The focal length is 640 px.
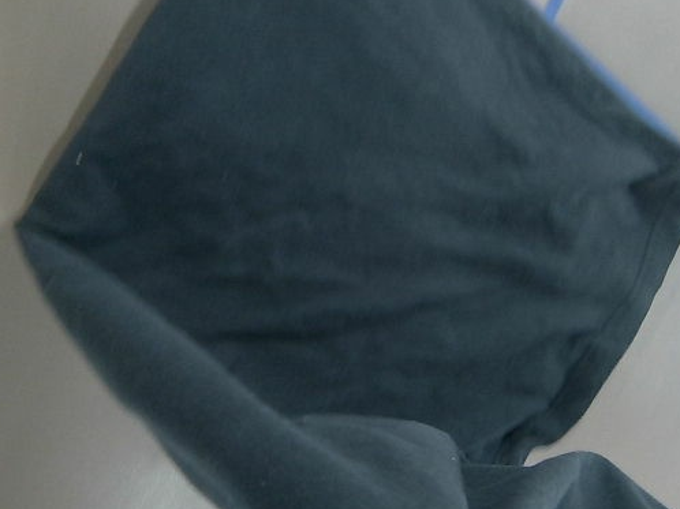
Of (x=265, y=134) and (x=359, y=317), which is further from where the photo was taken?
(x=359, y=317)

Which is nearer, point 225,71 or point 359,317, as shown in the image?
point 225,71

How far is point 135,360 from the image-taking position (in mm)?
277

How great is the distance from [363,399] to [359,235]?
0.103m

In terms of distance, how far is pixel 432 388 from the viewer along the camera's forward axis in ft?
1.326

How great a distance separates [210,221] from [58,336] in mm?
94

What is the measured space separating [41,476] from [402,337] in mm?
211

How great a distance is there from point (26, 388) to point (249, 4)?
22.0 centimetres

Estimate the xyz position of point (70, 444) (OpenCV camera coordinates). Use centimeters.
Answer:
(-14.1, 9.9, 33.5)

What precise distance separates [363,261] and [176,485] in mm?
166

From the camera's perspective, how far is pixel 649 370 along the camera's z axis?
0.496 m

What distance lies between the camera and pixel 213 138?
0.325 metres

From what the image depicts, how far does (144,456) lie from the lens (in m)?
0.351

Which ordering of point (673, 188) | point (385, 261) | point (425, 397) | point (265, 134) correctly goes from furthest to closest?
point (673, 188) → point (425, 397) → point (385, 261) → point (265, 134)

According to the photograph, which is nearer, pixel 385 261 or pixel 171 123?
pixel 171 123

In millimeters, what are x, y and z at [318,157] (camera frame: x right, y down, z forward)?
(-11, -52, 348)

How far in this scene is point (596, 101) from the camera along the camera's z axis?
40.4 centimetres

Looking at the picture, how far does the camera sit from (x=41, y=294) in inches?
12.36

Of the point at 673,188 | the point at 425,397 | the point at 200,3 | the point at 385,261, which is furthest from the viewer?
the point at 673,188

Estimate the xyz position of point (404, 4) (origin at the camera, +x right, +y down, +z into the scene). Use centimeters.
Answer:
(3.5, -13.5, 34.8)

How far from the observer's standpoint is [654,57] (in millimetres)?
424

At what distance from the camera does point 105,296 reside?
303 mm

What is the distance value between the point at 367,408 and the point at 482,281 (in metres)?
0.109
